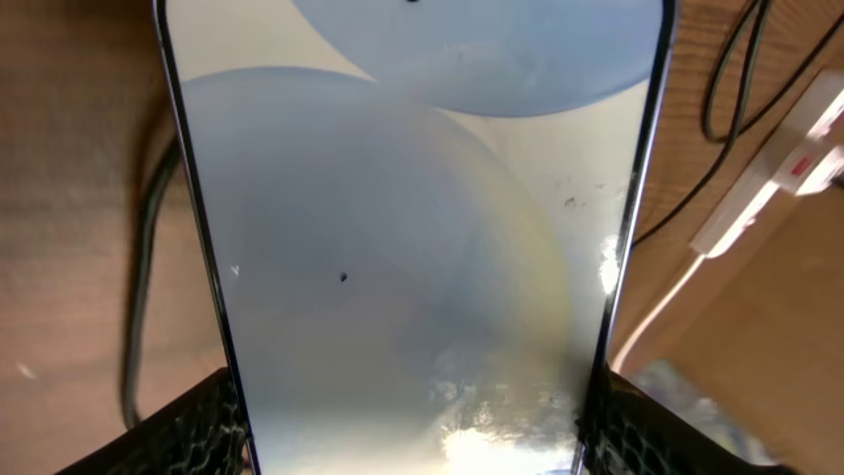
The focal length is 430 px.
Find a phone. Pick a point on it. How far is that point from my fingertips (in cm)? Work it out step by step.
Where the fingertips would meet: pixel (418, 390), depth ≈ 9.5 cm
Phone: pixel (417, 132), depth ≈ 7.3 cm
Ahead = object depth - fingertip depth = 7.3 - 9.5 = -2.2 cm
Right of the fingertips ≈ 0.0 cm
Down from the fingertips ≈ -5.2 cm
Total distance = sqrt(ahead^2 + right^2 + down^2) = sqrt((-2.2)^2 + 0.0^2 + (-5.2)^2) = 5.6 cm
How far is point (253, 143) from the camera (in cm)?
7.3
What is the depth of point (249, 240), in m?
0.078
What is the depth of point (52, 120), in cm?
10.6
